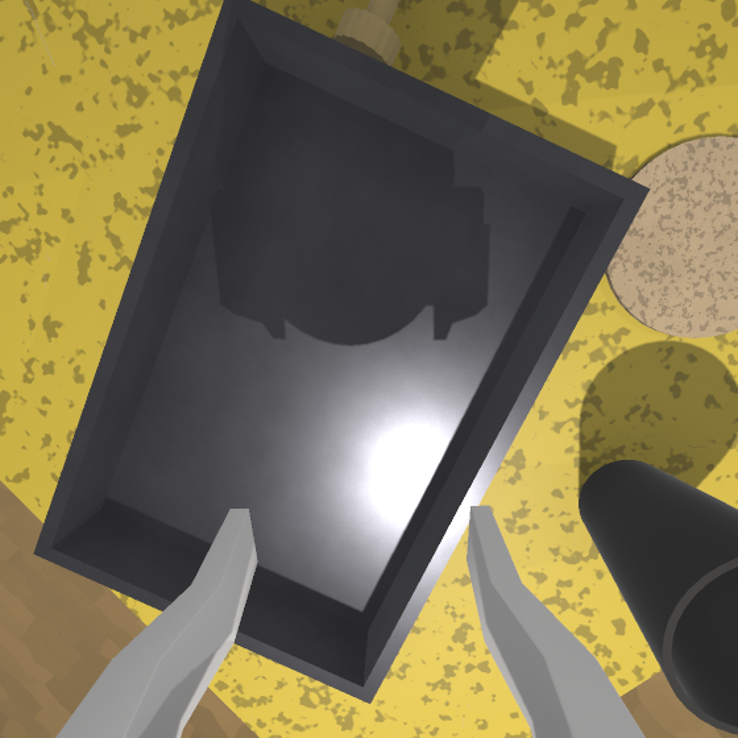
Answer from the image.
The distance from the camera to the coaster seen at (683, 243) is 9.3in.
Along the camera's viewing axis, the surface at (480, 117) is 7.6in out.
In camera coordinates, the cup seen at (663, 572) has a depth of 6.8in.
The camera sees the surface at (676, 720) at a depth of 47.1in.
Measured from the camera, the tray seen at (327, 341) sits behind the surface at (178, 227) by 1.3in.
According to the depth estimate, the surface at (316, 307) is 10.0in from the camera.
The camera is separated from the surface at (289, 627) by 10.3in.
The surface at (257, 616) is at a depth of 10.2in.
